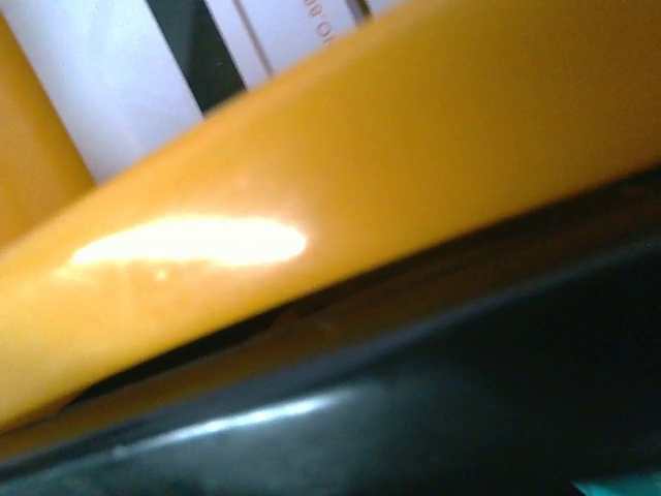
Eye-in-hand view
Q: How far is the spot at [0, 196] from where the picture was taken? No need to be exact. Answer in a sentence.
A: In this image, the depth of the spot at [0, 196] is roughly 10 centimeters.
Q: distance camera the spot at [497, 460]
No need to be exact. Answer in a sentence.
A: The range from the camera to the spot at [497, 460] is 4 centimeters.
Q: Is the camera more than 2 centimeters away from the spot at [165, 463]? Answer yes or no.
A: yes
